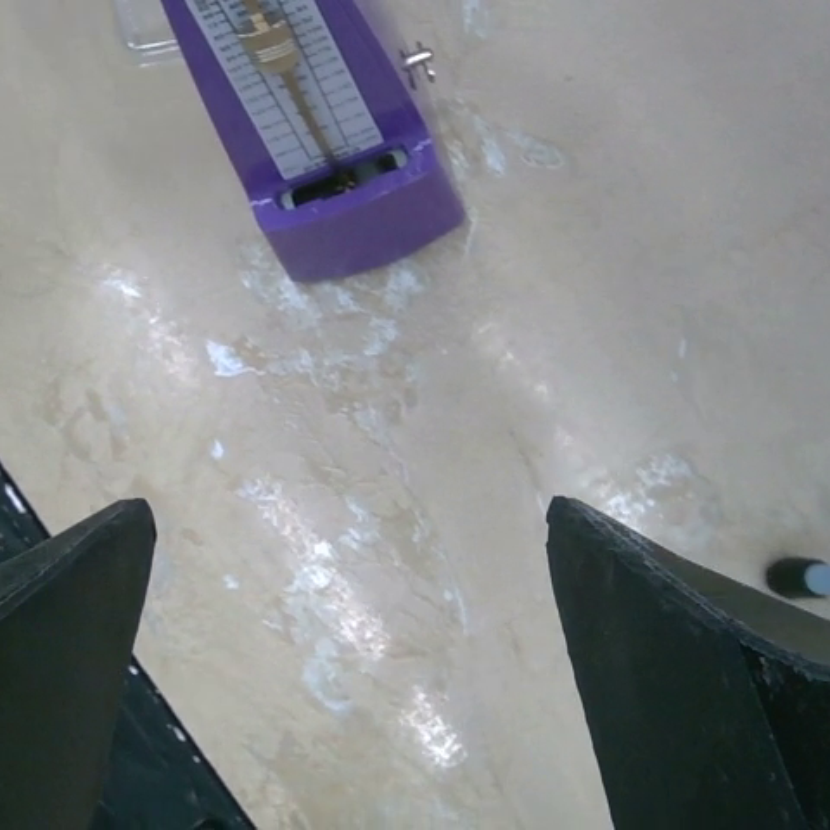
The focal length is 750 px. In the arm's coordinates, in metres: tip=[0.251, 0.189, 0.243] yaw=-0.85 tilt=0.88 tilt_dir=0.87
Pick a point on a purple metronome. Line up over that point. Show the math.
Purple metronome: pixel (294, 68)
Where the gripper would land: (431, 500)
Error right in the image ~ -0.032 m
Error up in the image ~ 0.147 m
Image right, in the arm's axes = (cos(yaw), sin(yaw)) = (cos(-0.85), sin(-0.85)) = (0.660, -0.751)
Image up, in the arm's axes = (-sin(yaw), cos(yaw)) = (0.751, 0.660)
Move = error right * image right + error up * image up = -0.032 * (0.660, -0.751) + 0.147 * (0.751, 0.660) = (0.089, 0.121) m
Goal = tip + move = (0.251, 0.189) + (0.089, 0.121) = (0.340, 0.310) m
Distance to move = sqrt(0.089**2 + 0.121**2) = 0.150 m
Lined up to begin with (within 0.02 m)? 0.150 >= 0.02, so no
